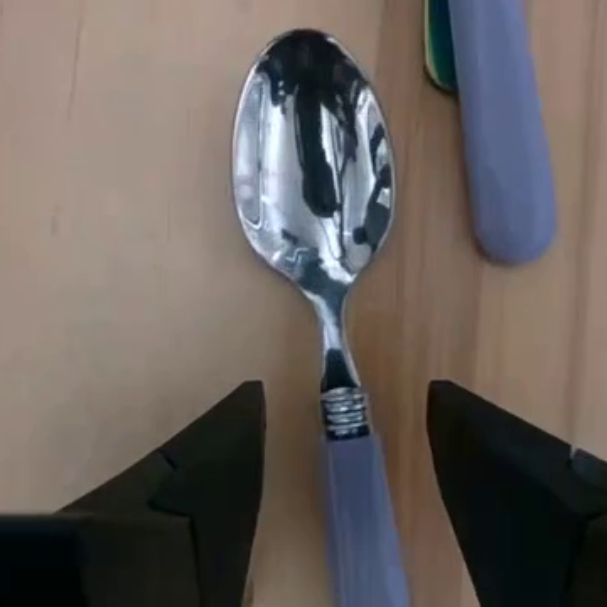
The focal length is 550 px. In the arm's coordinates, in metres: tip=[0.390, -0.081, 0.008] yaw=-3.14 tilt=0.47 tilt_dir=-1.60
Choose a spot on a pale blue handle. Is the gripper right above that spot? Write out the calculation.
Pale blue handle: pixel (361, 528)
Where the gripper would land: (353, 397)
Error right in the picture ~ 0.002 m
Error up in the picture ~ -0.027 m
Picture right, in the arm's axes = (cos(yaw), sin(yaw)) = (cos(-3.14), sin(-3.14)) = (-1.000, -0.002)
Picture up, in the arm's axes = (-sin(yaw), cos(yaw)) = (0.002, -1.000)
Move = error right * picture right + error up * picture up = 0.002 * (-1.000, -0.002) + (-0.027) * (0.002, -1.000) = (-0.002, 0.027) m
New position = tip + move = (0.390, -0.081) + (-0.002, 0.027) = (0.388, -0.054) m
Distance to move = sqrt((-0.002)**2 + 0.027**2) = 0.027 m
Lined up (within 0.02 m)? 0.027 >= 0.02, so no
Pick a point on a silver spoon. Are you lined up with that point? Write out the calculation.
Silver spoon: pixel (312, 161)
Where the gripper would land: (353, 397)
Error right in the picture ~ -0.009 m
Error up in the picture ~ 0.046 m
Picture right, in the arm's axes = (cos(yaw), sin(yaw)) = (cos(-3.14), sin(-3.14)) = (-1.000, -0.002)
Picture up, in the arm's axes = (-sin(yaw), cos(yaw)) = (0.002, -1.000)
Move = error right * picture right + error up * picture up = -0.009 * (-1.000, -0.002) + 0.046 * (0.002, -1.000) = (0.009, -0.046) m
New position = tip + move = (0.390, -0.081) + (0.009, -0.046) = (0.399, -0.127) m
Distance to move = sqrt(0.009**2 + (-0.046)**2) = 0.047 m
Lined up (within 0.02 m)? 0.047 >= 0.02, so no
